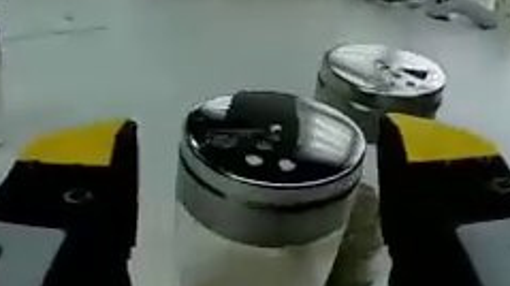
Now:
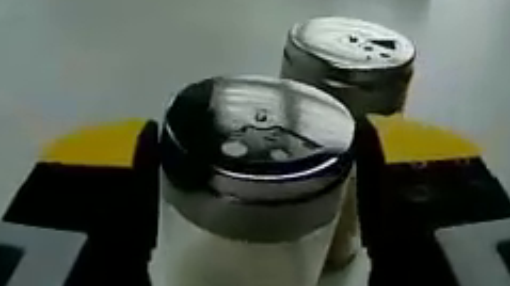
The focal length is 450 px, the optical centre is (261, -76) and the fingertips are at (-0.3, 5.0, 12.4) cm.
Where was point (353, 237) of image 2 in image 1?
[369, 261]
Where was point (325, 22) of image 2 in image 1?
[362, 48]
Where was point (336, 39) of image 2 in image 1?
[365, 64]
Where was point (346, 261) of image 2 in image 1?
[364, 284]
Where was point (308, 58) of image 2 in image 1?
[337, 81]
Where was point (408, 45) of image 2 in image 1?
[441, 76]
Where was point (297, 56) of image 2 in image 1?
[329, 78]
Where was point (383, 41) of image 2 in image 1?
[414, 70]
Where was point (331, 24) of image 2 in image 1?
[367, 50]
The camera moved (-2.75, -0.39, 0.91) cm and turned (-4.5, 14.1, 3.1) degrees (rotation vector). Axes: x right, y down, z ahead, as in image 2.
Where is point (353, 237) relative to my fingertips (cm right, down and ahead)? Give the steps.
Same point in image 1: (369, 261)
Lens distortion: too large to triangulate
Depth ≈ 17.2 cm
Right of the camera ≈ 4.3 cm
Down from the camera ≈ 14.8 cm
Offset = (right, down, depth) − fingertips = (4.3, 14.8, 17.2) − (-0.3, 5.0, 12.4) = (4.6, 9.8, 4.8) cm
Between the fingers? no
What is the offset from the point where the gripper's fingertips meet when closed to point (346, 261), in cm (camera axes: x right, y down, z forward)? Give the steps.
Same point in image 1: (364, 284)
Lens distortion: too large to triangulate
Depth ≈ 17.3 cm
Right of the camera ≈ 4.2 cm
Down from the camera ≈ 16.6 cm
Offset = (right, down, depth) − fingertips = (4.2, 16.6, 17.3) − (-0.3, 5.0, 12.4) = (4.5, 11.6, 4.9) cm
Between the fingers? no
